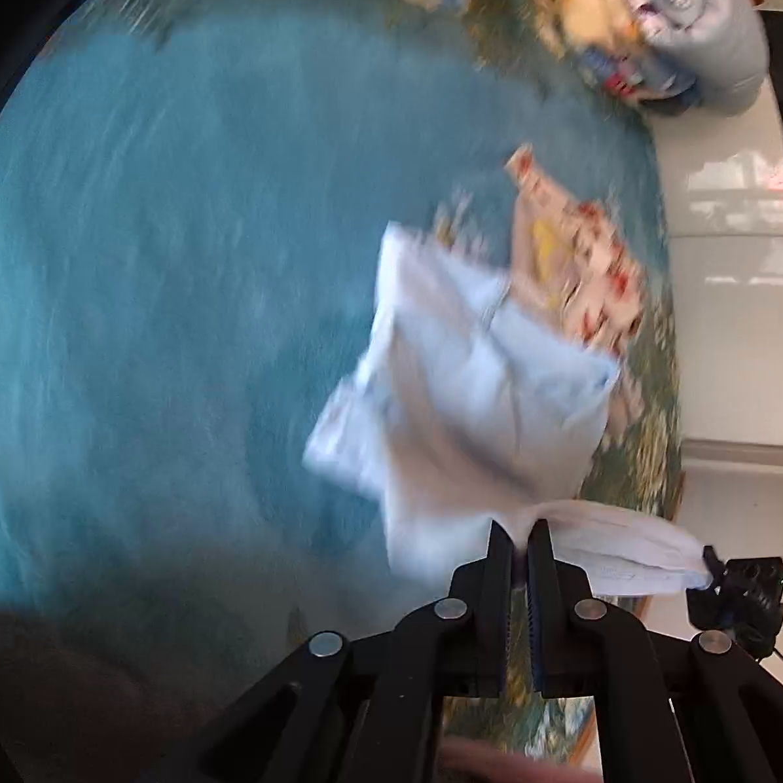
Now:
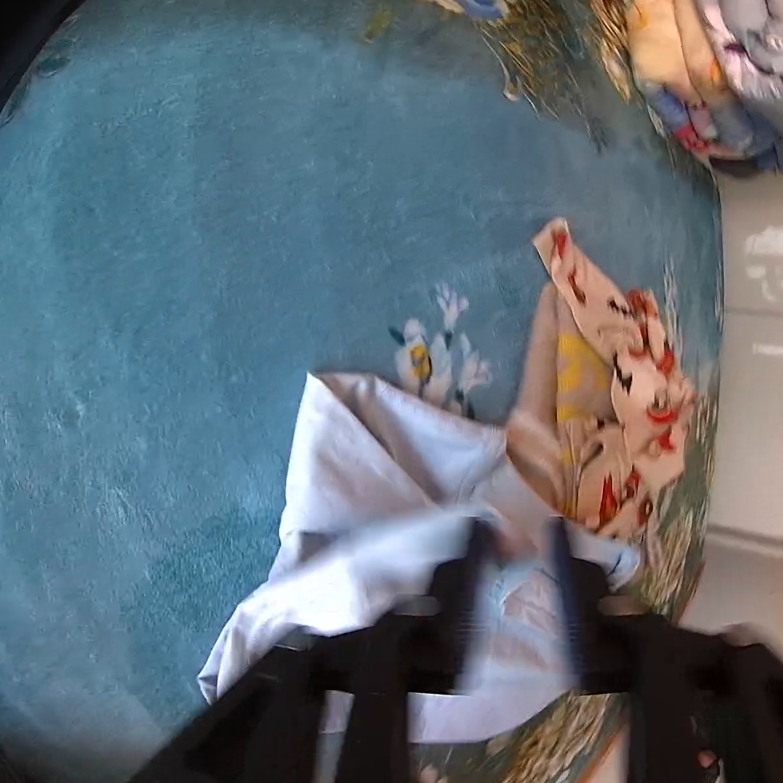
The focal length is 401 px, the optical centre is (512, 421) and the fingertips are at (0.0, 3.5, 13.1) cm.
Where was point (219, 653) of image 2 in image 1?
[336, 408]
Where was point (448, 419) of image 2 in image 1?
[472, 264]
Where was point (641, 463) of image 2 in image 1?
[608, 301]
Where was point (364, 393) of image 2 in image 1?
[420, 241]
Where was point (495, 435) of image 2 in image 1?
[503, 275]
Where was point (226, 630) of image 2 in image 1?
[338, 394]
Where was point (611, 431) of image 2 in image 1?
[580, 283]
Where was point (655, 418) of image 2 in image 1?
[611, 276]
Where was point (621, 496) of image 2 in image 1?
[595, 324]
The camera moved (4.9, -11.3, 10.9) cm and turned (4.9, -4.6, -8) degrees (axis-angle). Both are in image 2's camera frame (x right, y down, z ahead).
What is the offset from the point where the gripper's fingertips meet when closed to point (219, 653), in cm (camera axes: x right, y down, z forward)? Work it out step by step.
In image 1: (336, 408)
Lens distortion: too large to triangulate
Depth ≈ 14.2 cm
Right of the camera ≈ -15.5 cm
Down from the camera ≈ 12.3 cm
From the fingertips = (right, down, depth) − fingertips = (-15.5, 12.3, 14.2) − (0.0, 3.5, 13.1) = (-15.5, 8.8, 1.1) cm
Between the fingers? no
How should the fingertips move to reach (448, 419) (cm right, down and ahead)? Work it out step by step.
In image 1: (472, 264)
Lens distortion: too large to triangulate
Depth ≈ 24.8 cm
Right of the camera = (x − centre x) × depth ÷ focal length = (448 − 512) × 24.8 ÷ 401 = -4.0 cm
Down from the camera = (y − centre y) × depth ÷ focal length = (419 − 421) × 24.8 ÷ 401 = -0.1 cm
From the fingertips = (right, down, depth) − fingertips = (-4.0, -0.1, 24.8) − (0.0, 3.5, 13.1) = (-4.0, -3.6, 11.7) cm
Between the fingers? no
